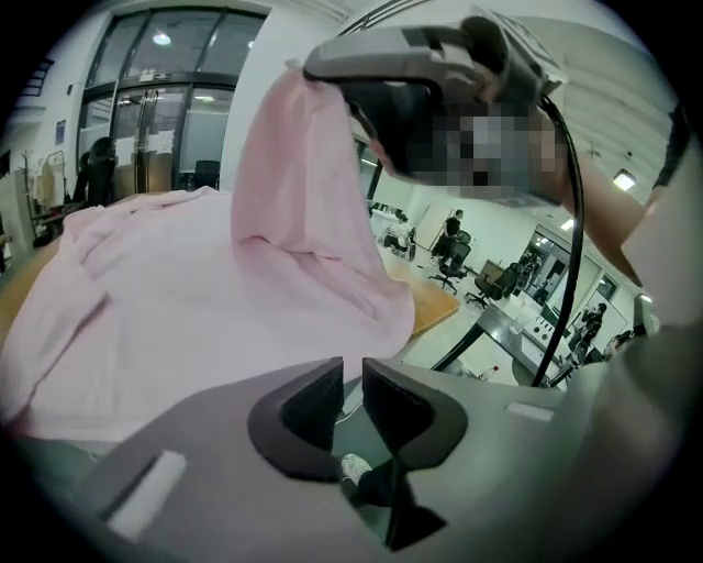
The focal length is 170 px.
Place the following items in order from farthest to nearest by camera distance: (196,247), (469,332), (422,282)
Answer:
(469,332) → (422,282) → (196,247)

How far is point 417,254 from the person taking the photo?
15.520 ft

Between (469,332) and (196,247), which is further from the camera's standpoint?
(469,332)

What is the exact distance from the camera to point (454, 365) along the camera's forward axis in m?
1.027

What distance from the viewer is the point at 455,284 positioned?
3.425 meters

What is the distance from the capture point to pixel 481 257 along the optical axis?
15.430ft

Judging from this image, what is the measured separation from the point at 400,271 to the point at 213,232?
425mm

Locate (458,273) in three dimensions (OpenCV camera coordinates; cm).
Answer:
(206.9, -10.3, 282.5)

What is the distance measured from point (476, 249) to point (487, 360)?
451.6 centimetres

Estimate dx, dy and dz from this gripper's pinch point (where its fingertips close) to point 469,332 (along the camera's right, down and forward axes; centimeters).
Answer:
(57.7, 21.1, 57.7)

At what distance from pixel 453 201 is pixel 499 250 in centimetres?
236.4

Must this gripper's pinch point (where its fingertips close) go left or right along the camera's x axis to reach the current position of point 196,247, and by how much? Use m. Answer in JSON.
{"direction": "left", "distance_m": 0.257}

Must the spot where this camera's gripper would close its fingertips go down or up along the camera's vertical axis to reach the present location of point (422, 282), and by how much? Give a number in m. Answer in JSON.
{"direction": "up", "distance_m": 0.045}

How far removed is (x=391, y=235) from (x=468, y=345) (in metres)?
3.548

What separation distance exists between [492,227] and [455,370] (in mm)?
5706

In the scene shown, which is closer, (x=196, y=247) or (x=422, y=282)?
(x=196, y=247)

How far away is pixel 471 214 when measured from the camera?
4.809 metres

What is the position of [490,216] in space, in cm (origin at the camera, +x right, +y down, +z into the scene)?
(469.2, -209.0, 435.7)

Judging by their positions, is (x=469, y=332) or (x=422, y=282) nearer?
(x=422, y=282)

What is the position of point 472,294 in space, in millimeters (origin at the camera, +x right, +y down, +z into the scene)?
(2656, 335, 3094)

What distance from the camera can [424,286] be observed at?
14.00 inches

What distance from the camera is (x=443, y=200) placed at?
17.859 feet

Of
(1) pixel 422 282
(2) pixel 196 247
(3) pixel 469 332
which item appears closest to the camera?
(2) pixel 196 247

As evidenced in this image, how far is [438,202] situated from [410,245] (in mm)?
3364

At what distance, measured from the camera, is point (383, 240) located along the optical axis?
14.695 ft

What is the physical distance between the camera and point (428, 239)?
19.327ft
